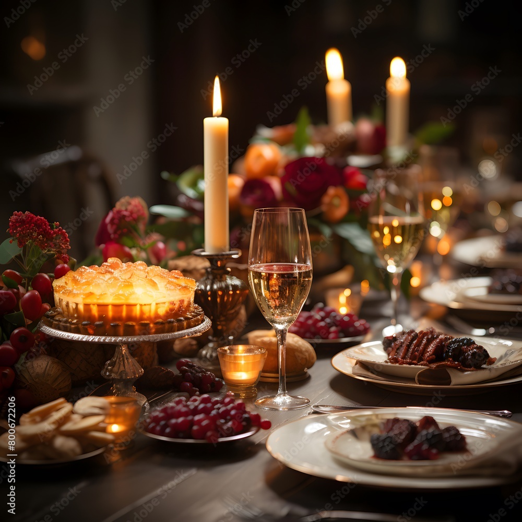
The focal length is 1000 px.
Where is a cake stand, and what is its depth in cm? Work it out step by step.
Pixel: (123, 356)
Endpoints: (40, 331), (209, 326)
Size in pixels = √((209 − 40)² + (331 − 326)²) = 169 px
Actual size ≈ 19.1 cm
Distance from the camera = focal length × actual size / size in pixels = 1000 × 19.1 / 169 = 113.0 cm
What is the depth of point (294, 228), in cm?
113.4
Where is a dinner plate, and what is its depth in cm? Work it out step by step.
Pixel: (439, 466)
Endpoints: (326, 446), (520, 430)
Size in pixels = √((520 − 326)² + (446 − 430)²) = 195 px
Actual size ≈ 18.5 cm
Distance from the camera = focal length × actual size / size in pixels = 1000 × 18.5 / 195 = 94.9 cm
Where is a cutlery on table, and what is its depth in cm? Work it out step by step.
Pixel: (346, 408)
Endpoints: (311, 407), (512, 413)
Size in pixels = √((512 − 311)² + (413 − 407)²) = 201 px
Actual size ≈ 21.7 cm
Distance from the camera = focal length × actual size / size in pixels = 1000 × 21.7 / 201 = 108.0 cm
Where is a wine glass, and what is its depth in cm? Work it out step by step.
Pixel: (280, 283)
Endpoints: (278, 209), (283, 408)
Size in pixels = √((283 − 278)² + (408 − 209)²) = 199 px
Actual size ≈ 22.6 cm
Distance from the camera = focal length × actual size / size in pixels = 1000 × 22.6 / 199 = 113.6 cm
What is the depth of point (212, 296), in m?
1.288
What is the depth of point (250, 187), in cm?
162.7
